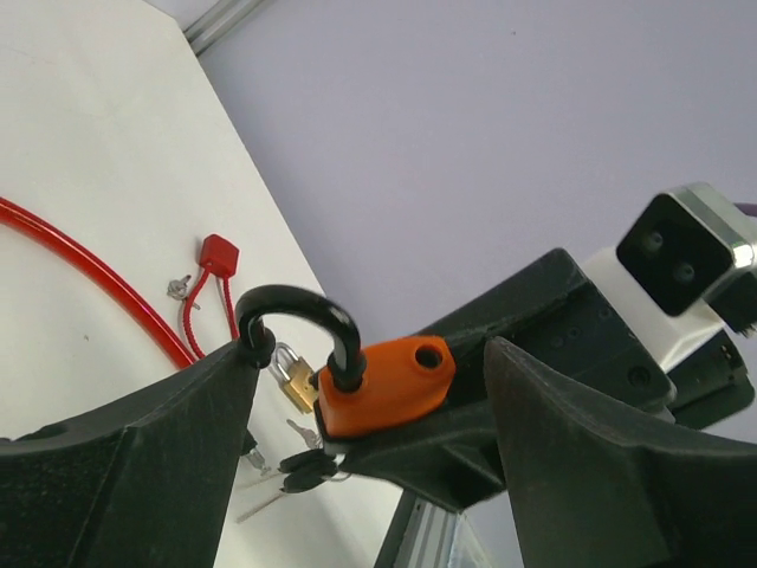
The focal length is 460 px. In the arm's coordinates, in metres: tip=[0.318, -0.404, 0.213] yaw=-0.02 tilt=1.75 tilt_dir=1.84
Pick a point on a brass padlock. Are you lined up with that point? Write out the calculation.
Brass padlock: at (290, 369)
Spot straight below the gripper: (369, 347)
Gap right in the picture ≈ 0.134 m (measured parallel to the ground, though from here the point appears left of the landing spot)
Gap up in the picture ≈ 0.236 m (measured parallel to the ground, though from here the point appears below the landing spot)
Picture right, in the arm's axes = (cos(yaw), sin(yaw)) = (cos(-0.02), sin(-0.02)) = (1.000, -0.020)
Picture up, in the arm's axes = (-sin(yaw), cos(yaw)) = (0.020, 1.000)
Move = gap right × picture right + gap up × picture up = 0.134 × (1.000, -0.020) + 0.236 × (0.020, 1.000) = (0.139, 0.233) m
New position = tip + move = (0.318, -0.404) + (0.139, 0.233) = (0.457, -0.171) m
Distance to move = √(0.139² + 0.233²) = 0.271 m
Lined up (within 0.02 m)? 0.271 ≥ 0.02, so no
